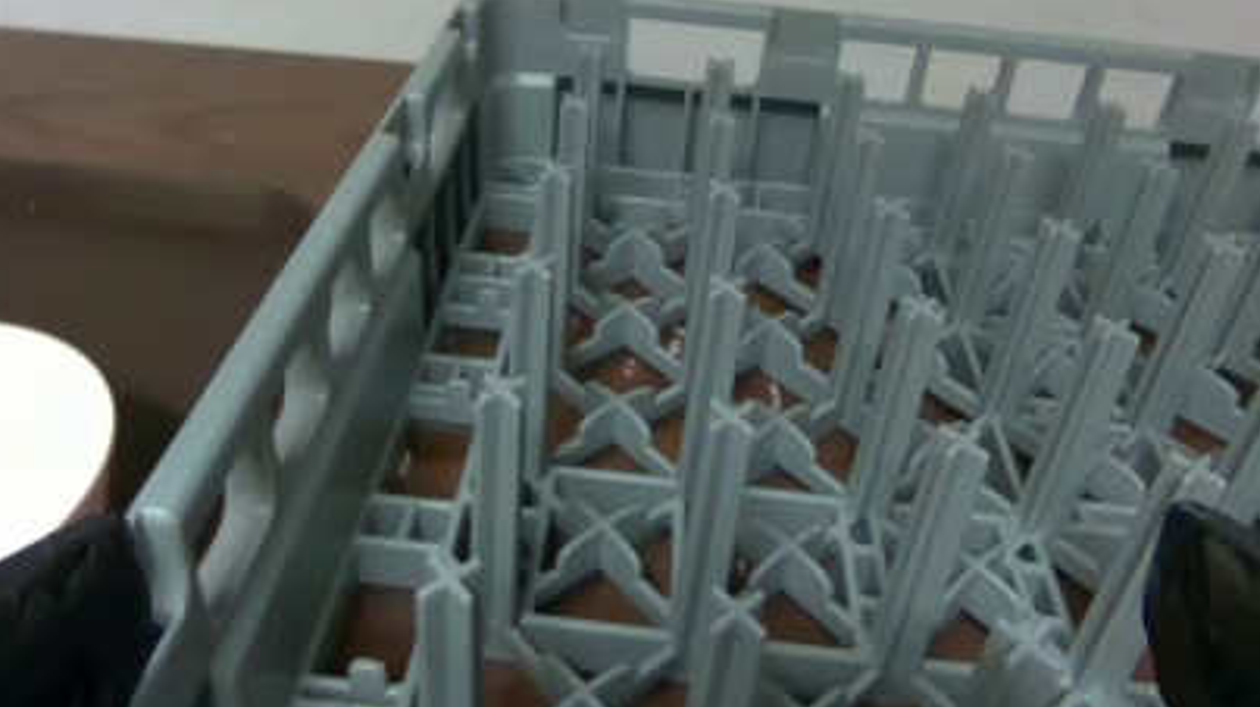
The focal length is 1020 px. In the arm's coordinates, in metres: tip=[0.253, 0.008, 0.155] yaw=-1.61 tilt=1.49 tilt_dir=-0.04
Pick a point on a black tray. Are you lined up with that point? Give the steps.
Black tray: pixel (123, 261)
Where the gripper would land, going straight down: below the picture
Offset right in the picture ≈ -0.202 m
Offset up in the picture ≈ 0.290 m
Picture right, in the arm's axes = (cos(yaw), sin(yaw)) = (cos(-1.61), sin(-1.61)) = (-0.039, -0.999)
Picture up, in the arm's axes = (-sin(yaw), cos(yaw)) = (0.999, -0.039)
Move = offset right × picture right + offset up × picture up = -0.202 × (-0.039, -0.999) + 0.290 × (0.999, -0.039) = (0.298, 0.190) m
Target = tip + move = (0.253, 0.008) + (0.298, 0.190) = (0.551, 0.198) m
Length of the move = √(0.298² + 0.190²) = 0.353 m
Lined up (within 0.02 m)? 0.353 ≥ 0.02, so no
